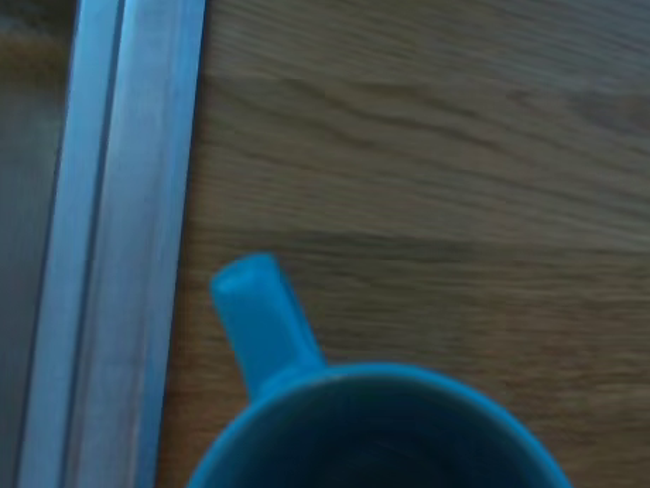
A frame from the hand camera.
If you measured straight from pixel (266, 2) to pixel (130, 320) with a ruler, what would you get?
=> approximately 11.5 cm
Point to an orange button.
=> I'd need a view that shows the orange button, and this one doesn't.
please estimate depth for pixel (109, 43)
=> approximately 27.8 cm
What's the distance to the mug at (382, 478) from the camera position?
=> approximately 24.8 cm
